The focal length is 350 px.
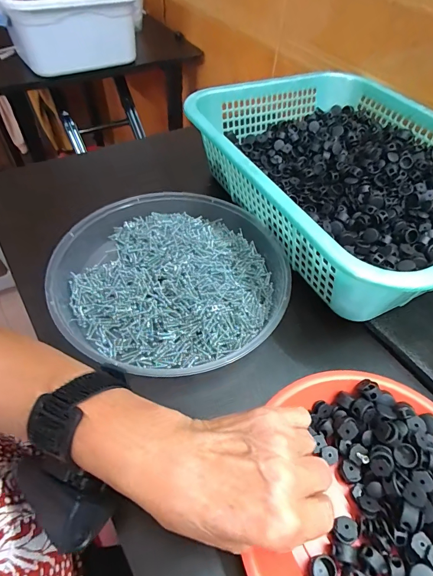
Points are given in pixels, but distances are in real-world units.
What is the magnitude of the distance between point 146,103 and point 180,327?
39.73 inches

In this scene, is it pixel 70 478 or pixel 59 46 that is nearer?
pixel 70 478

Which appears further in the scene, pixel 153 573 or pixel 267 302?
pixel 267 302

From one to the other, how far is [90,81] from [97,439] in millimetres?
808

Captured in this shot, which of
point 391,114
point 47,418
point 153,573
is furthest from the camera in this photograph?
point 391,114

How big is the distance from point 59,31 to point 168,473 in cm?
77.4

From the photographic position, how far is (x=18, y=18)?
24.71 inches

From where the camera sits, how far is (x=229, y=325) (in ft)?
1.124

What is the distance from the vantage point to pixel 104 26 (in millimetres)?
696

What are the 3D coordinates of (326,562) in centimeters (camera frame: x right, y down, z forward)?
(7.5, 18.6, 23.4)

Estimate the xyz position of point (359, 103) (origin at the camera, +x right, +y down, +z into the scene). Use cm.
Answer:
(22.1, -28.4, 53.7)

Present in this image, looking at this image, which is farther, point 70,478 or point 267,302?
point 267,302

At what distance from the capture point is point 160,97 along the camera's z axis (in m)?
1.088

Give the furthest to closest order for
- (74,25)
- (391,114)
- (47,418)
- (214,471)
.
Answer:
(74,25) > (391,114) > (47,418) > (214,471)

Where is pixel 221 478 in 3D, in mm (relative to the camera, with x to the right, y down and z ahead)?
(3, 102, 187)

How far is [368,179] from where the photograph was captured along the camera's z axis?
1.441 feet

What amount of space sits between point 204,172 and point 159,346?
1.099ft

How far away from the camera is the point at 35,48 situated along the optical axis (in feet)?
2.315

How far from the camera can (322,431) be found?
11.05 inches

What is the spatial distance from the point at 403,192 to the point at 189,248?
0.901 feet

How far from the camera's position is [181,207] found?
443 millimetres

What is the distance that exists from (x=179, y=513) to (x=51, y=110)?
58.79 inches

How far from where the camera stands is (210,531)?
0.180 meters
